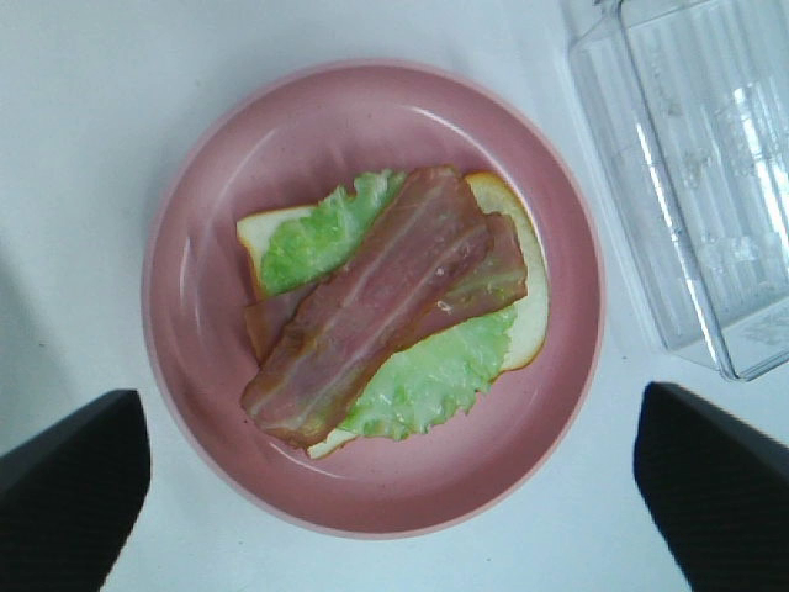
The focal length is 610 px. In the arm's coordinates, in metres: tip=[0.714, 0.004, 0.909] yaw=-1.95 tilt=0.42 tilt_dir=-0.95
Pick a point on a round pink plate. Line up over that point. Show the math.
Round pink plate: pixel (333, 122)
Spot straight below the gripper: (307, 339)
Error right in the picture ≈ 0.013 m
Error up in the picture ≈ 0.097 m
Picture right, in the arm's axes = (cos(yaw), sin(yaw)) = (cos(-1.95), sin(-1.95)) = (-0.370, -0.929)
Picture up, in the arm's axes = (-sin(yaw), cos(yaw)) = (0.929, -0.370)
Move = error right · picture right + error up · picture up = 0.013 · (-0.370, -0.929) + 0.097 · (0.929, -0.370) = (0.085, -0.048) m
New position = tip + move = (0.714, 0.004) + (0.085, -0.048) = (0.799, -0.044) m
Distance to move = √(0.085² + (-0.048)²) = 0.098 m
Lined up already (within 0.02 m)? 0.098 ≥ 0.02, so no
